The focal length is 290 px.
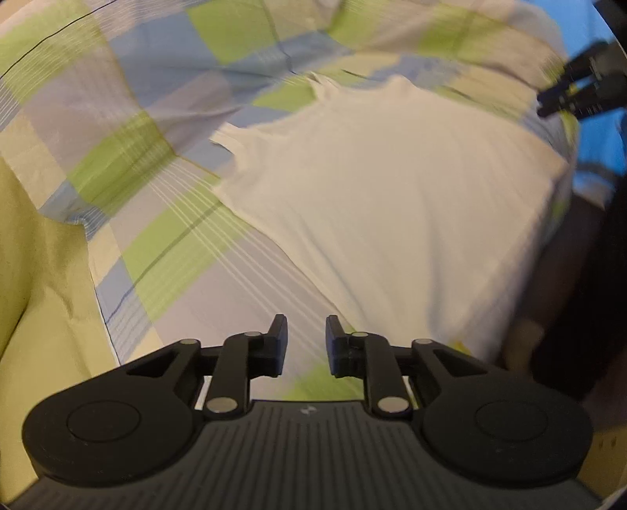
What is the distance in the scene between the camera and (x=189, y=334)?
0.232m

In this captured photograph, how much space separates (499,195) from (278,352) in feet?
0.868

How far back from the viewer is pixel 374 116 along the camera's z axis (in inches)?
14.72

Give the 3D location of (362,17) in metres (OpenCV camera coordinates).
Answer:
(0.129, -0.557, 0.528)

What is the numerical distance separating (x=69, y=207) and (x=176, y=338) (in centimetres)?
31.5

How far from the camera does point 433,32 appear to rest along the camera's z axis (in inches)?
17.44

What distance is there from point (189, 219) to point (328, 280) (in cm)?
19.5

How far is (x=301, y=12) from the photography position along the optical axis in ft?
1.680

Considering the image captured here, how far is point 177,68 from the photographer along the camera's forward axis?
1.266 feet

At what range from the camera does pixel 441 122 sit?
1.074 ft

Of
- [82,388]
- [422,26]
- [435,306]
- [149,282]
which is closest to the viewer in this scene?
[82,388]

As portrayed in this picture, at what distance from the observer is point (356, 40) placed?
1.857 feet

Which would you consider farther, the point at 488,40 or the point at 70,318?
the point at 488,40

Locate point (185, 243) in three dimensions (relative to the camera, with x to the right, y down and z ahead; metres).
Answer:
(-0.136, -0.007, 0.303)

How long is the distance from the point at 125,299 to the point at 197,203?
148 millimetres

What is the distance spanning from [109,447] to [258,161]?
36.5cm

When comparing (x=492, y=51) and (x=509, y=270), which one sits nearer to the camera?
(x=509, y=270)

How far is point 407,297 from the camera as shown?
20.7 centimetres

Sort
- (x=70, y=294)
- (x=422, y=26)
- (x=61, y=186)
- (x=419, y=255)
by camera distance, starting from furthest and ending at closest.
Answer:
(x=422, y=26) > (x=70, y=294) > (x=61, y=186) > (x=419, y=255)

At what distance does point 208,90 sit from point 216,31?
124 millimetres

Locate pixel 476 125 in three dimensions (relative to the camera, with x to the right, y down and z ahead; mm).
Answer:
(220, -164, 313)

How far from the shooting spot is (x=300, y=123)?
16.13 inches

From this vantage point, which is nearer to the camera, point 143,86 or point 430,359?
point 430,359
